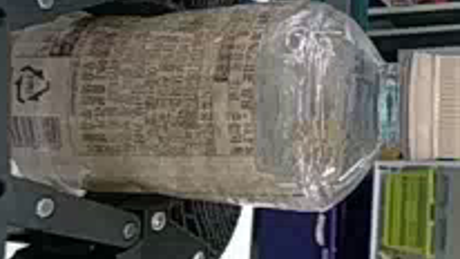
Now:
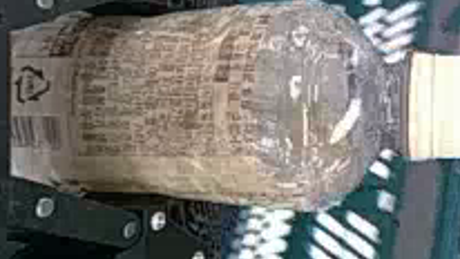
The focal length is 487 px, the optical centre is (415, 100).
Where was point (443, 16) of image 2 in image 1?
out of view
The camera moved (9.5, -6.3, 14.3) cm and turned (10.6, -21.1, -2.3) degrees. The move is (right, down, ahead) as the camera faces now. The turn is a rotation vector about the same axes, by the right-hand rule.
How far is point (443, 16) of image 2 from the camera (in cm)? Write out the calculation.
Match in image 1: out of view, so can't triangulate
Depth ~ 36.1 cm
